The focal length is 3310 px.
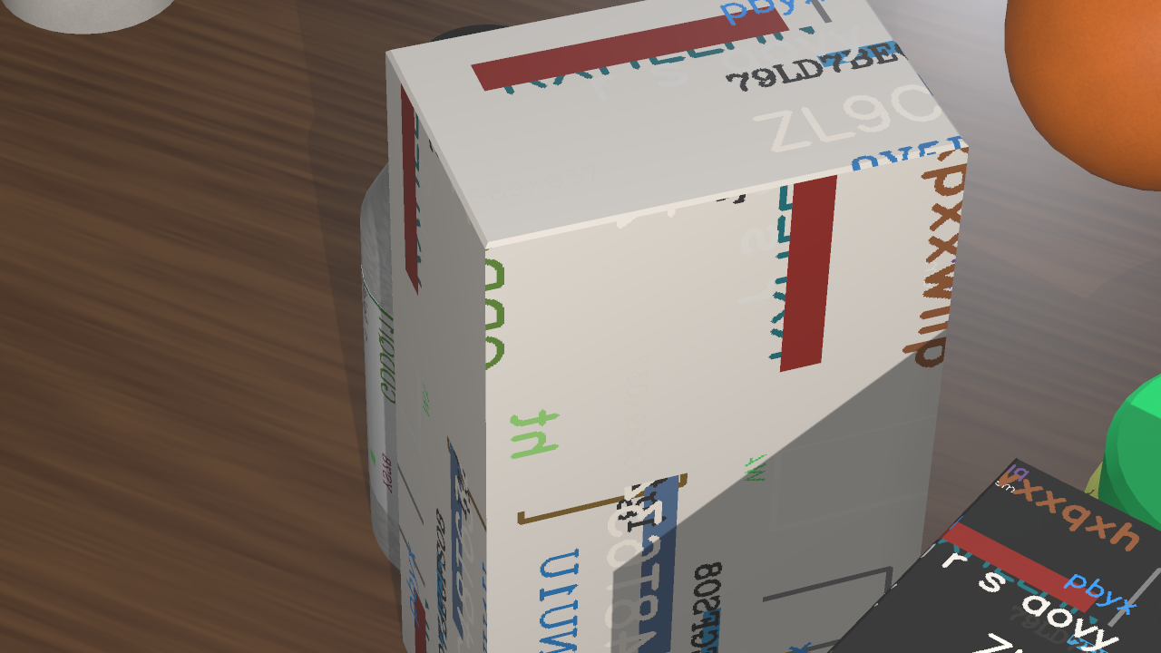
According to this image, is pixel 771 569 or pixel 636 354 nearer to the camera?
pixel 636 354

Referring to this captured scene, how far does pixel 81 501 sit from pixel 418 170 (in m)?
0.182

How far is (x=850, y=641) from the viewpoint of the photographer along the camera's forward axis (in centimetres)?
45.6

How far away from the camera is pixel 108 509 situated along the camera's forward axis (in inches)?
30.02

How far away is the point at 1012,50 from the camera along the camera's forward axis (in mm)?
837

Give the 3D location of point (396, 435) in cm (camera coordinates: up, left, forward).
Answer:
(-2.3, 3.8, 69.0)

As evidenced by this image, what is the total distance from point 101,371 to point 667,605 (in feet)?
0.645

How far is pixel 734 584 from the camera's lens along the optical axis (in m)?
0.663

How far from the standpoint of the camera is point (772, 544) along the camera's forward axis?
0.659 m

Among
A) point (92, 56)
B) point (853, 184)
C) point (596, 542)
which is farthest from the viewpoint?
point (92, 56)

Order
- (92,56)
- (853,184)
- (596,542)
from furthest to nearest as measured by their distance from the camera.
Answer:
(92,56)
(596,542)
(853,184)

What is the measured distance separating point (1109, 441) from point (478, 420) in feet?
0.387

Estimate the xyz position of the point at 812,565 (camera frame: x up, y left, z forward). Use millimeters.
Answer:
(-48, -47, 667)

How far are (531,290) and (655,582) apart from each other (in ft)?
0.287

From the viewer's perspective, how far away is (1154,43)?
80.4cm

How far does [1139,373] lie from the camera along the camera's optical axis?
803mm

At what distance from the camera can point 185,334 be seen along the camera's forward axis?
808 mm

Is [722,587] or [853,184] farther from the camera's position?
[722,587]

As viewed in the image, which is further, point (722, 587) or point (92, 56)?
point (92, 56)

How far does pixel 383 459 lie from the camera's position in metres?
0.732

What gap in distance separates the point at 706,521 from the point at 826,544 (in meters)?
0.030

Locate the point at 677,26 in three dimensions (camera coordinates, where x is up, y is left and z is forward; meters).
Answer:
(0.057, -0.018, 0.631)

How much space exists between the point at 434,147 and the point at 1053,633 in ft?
0.616
